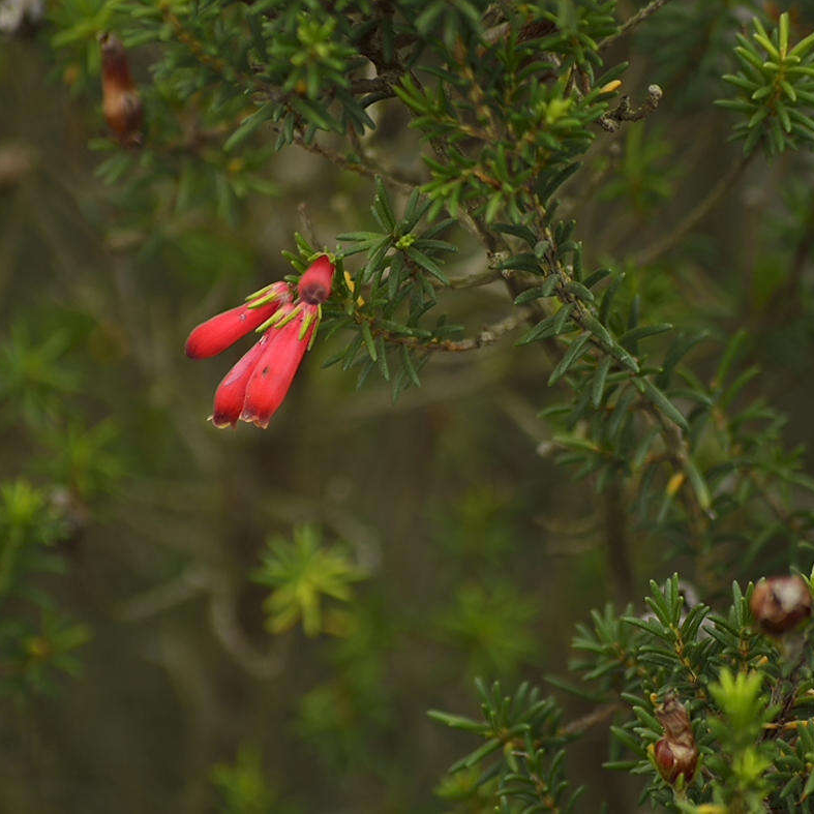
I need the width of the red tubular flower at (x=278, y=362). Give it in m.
~0.005 metres

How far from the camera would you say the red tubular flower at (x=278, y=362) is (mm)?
~193 millimetres

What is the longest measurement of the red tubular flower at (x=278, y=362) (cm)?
~1.8 centimetres

